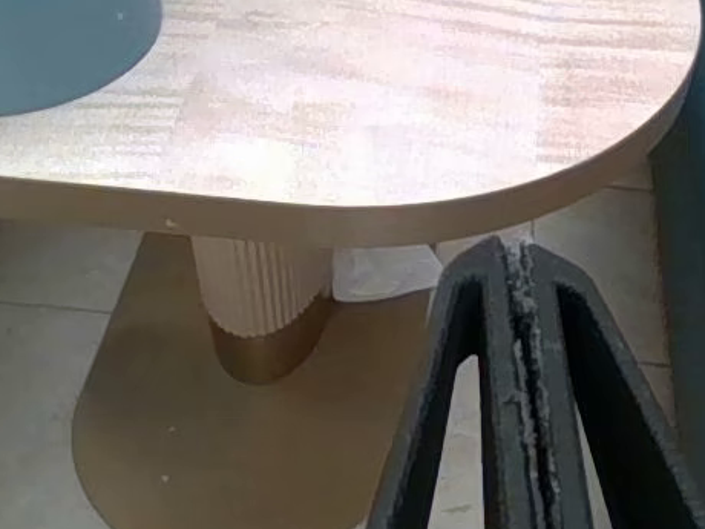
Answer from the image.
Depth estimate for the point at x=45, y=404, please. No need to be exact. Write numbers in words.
four feet
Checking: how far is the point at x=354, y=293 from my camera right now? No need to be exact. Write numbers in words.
four feet
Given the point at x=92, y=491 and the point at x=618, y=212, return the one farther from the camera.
the point at x=618, y=212
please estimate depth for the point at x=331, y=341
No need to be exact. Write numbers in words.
four feet
